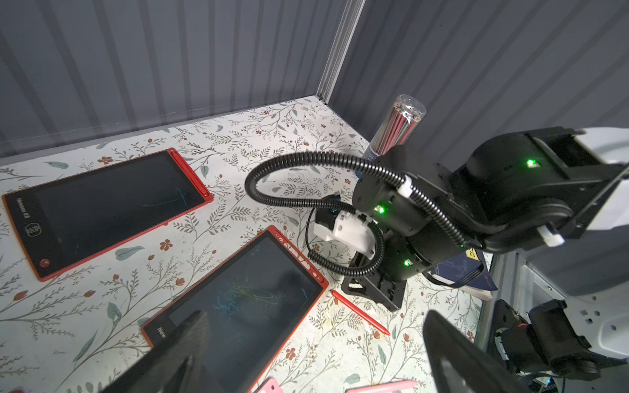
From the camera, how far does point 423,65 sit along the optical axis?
0.594 m

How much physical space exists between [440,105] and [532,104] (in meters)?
0.185

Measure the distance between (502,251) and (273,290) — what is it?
0.289 metres

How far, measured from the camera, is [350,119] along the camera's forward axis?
2.677ft

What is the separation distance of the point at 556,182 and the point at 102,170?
0.562 metres

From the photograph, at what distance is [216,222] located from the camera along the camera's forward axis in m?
0.383

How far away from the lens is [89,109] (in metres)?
0.388

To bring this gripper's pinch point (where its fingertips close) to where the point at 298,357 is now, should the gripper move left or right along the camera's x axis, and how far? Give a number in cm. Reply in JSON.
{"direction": "left", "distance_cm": 2.2}

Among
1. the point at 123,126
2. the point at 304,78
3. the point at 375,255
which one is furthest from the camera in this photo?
the point at 304,78

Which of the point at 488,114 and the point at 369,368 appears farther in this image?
the point at 488,114

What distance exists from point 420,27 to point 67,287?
824 millimetres

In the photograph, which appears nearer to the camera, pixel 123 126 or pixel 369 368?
pixel 369 368

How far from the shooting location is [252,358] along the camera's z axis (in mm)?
285

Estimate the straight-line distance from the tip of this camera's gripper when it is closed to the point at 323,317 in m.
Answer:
0.283

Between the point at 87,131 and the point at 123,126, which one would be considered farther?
the point at 123,126

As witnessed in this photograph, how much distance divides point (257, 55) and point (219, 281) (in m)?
0.500

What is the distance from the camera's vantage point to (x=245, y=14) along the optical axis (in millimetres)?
467

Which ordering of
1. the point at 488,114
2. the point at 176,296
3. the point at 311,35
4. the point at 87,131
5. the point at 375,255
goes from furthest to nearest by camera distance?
the point at 311,35, the point at 488,114, the point at 87,131, the point at 176,296, the point at 375,255

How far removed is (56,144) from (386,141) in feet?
2.066

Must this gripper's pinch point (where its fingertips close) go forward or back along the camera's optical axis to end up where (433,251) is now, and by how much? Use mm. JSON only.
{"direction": "forward", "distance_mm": 123}

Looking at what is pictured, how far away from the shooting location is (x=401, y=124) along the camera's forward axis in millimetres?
466

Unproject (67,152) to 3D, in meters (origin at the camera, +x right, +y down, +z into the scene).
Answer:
(-0.413, -0.068, 0.369)

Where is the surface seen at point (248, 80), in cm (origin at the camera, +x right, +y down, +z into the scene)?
(-17.3, -28.5, 58.3)

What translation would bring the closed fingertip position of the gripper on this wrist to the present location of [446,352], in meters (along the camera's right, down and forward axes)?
(0.047, 0.003, -0.016)

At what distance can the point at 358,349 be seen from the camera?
0.335 meters

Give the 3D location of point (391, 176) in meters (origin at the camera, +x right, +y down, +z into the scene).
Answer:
(0.060, -0.014, 0.169)

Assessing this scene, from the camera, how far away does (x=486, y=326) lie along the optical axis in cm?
43.1
